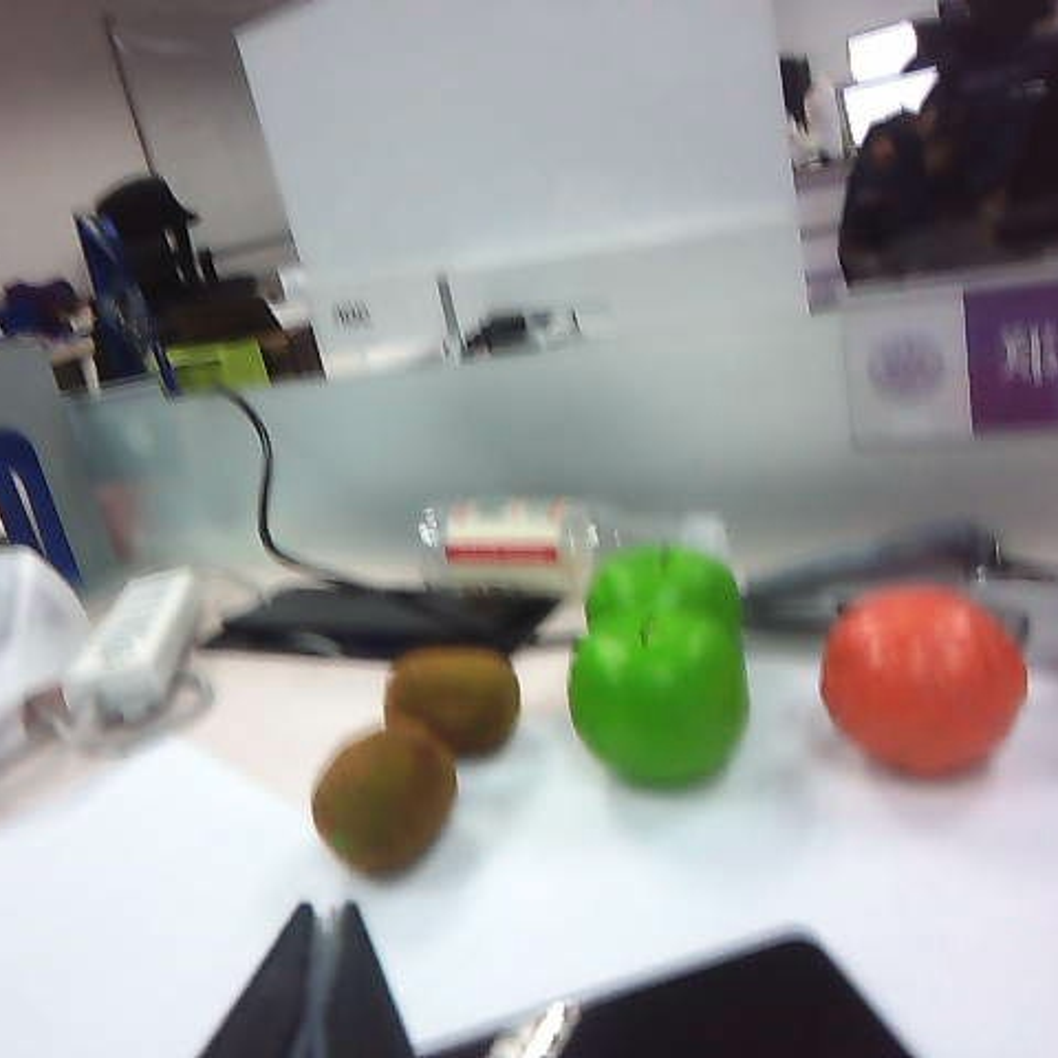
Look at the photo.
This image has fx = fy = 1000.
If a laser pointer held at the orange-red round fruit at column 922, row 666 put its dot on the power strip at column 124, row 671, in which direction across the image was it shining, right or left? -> left
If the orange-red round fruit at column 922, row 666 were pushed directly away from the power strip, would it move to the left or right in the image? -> right
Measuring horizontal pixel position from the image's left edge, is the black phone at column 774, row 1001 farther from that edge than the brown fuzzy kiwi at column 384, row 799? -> yes
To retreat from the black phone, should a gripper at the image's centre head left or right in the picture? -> left
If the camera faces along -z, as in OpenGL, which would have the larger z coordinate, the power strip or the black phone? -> the black phone
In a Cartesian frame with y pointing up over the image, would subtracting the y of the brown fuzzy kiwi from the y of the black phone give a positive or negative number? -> negative
